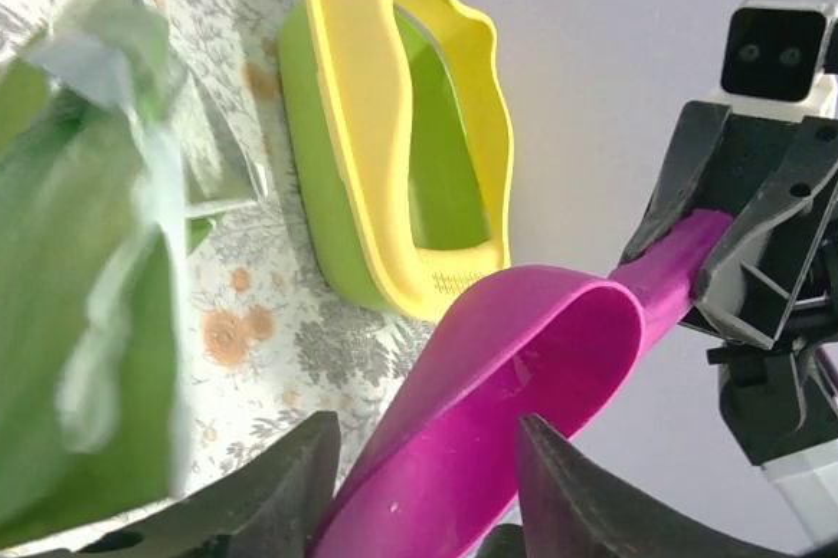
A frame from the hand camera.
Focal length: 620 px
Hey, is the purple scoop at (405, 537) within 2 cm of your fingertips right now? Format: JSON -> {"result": false}
